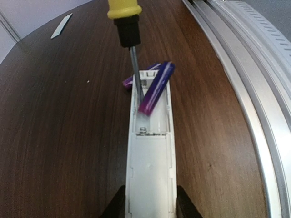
nearer item, the white remote control seen at (150, 172) vs the flat white cover strip seen at (61, 25) = The white remote control
nearer item, the spot at (136, 193) vs the metal rail seen at (254, 68) = The spot at (136, 193)
the spot at (220, 12) depth (from camera) = 20.0 cm
the spot at (87, 93) distance from lens = 16.2 cm
range to the spot at (68, 183) = 11.4 cm
nearest to cam (the spot at (62, 114)|the spot at (237, 131)) = The spot at (237, 131)
the spot at (259, 116) depth estimate = 10.8 cm
